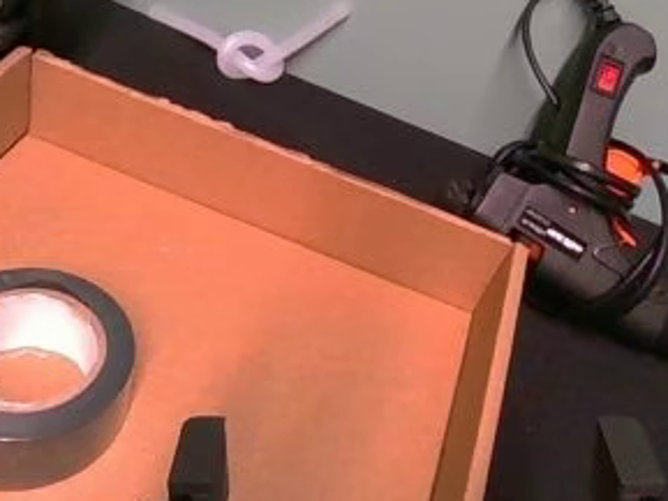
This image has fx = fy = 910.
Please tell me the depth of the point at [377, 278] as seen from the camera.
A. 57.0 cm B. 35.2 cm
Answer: B.
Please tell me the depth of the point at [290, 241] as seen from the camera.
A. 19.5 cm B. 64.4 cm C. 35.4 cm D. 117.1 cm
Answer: C.
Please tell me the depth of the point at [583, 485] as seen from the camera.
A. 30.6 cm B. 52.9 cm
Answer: A.
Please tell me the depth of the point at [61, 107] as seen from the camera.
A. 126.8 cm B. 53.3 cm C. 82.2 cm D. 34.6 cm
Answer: D.
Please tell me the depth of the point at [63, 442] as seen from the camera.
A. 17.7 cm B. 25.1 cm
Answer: B.
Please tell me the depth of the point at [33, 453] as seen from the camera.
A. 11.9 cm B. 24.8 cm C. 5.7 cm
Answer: B.
